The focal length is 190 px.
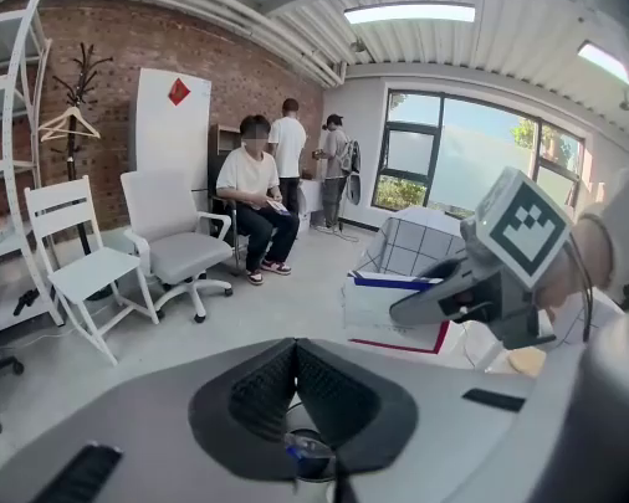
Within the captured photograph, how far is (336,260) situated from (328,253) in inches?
5.62

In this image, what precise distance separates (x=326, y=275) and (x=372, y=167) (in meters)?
2.29

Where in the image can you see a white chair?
(81, 267)

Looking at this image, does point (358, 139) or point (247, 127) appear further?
point (358, 139)

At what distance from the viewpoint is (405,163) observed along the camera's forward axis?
298.2cm

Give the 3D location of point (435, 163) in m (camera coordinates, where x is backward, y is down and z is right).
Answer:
(-2.712, -1.413, 2.005)

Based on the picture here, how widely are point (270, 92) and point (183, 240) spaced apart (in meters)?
2.31

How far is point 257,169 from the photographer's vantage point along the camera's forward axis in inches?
52.55

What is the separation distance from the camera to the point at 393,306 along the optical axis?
0.661ft

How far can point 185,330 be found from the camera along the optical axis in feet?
2.86

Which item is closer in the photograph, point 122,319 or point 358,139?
point 122,319

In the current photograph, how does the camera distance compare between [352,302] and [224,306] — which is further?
[224,306]

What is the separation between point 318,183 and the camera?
265.0 centimetres

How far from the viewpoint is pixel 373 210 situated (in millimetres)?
3262

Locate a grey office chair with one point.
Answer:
[179,247]

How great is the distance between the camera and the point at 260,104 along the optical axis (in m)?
1.98

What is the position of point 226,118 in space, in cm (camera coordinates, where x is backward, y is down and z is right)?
(-170.1, -149.8, -93.6)

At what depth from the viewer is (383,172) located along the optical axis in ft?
10.53

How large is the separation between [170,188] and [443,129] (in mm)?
3717
